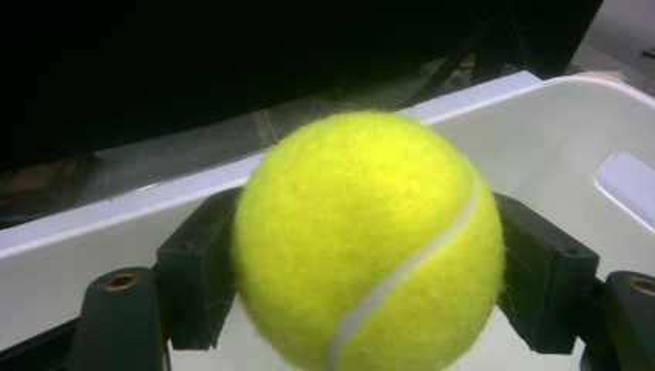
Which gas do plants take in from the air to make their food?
Carbon dioxide
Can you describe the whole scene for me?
A fuzzy yellow-green tennis ball with a pale curved seam sits between two black gripper fingers. Behind and below it is a white plastic bin with a rounded corner and a slot in its side. Beyond the bin, the background is mostly dark, with a bit of grey floor showing.
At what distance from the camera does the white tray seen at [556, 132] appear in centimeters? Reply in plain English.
That's 15.7 centimetres.
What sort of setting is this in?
It's at a white plastic bin, with a dark area and some grey floor beyond it.
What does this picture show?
A bright yellow-green tennis ball is held between the two dark jaws of a gripper, with a white bin behind it.
